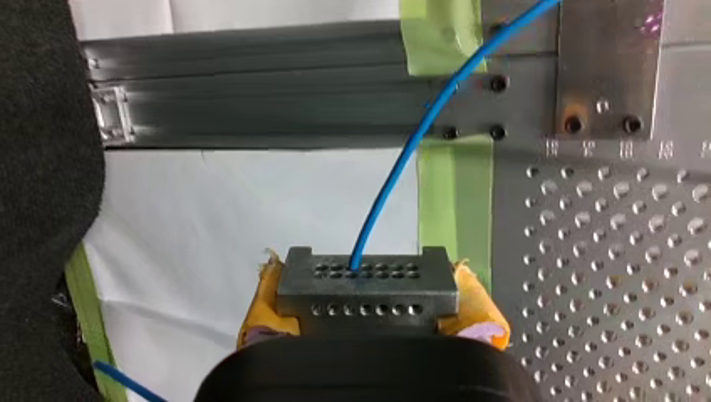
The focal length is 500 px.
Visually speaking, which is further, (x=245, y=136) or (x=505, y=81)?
(x=245, y=136)

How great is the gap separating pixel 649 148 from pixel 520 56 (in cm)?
8.8

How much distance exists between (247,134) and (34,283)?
282 millimetres

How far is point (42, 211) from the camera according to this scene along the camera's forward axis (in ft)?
1.39

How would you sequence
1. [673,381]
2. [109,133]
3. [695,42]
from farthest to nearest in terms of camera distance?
1. [109,133]
2. [673,381]
3. [695,42]

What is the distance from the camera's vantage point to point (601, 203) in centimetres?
30.5

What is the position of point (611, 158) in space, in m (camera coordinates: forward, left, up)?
(0.292, -0.146, 0.033)

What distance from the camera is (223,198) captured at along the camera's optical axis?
42.8cm

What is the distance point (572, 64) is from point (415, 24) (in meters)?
0.10

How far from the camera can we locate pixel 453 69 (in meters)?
0.31

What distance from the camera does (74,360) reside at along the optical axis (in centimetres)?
60.2

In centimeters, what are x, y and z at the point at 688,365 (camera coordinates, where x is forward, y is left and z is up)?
(31.2, -20.4, -9.3)

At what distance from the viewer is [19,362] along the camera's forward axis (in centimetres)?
53.0

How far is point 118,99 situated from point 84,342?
0.31m

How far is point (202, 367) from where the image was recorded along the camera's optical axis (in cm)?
52.1

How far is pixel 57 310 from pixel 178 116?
1.061 ft

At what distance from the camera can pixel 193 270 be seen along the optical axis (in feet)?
1.57

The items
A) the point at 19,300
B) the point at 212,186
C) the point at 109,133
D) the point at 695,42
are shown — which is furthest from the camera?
the point at 19,300

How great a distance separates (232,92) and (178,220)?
13.8 centimetres

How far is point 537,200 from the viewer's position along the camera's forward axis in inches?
12.50

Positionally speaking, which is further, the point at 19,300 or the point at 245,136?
the point at 19,300

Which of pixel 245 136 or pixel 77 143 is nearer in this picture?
pixel 245 136

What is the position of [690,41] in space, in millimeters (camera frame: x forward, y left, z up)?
(260, -171, 90)
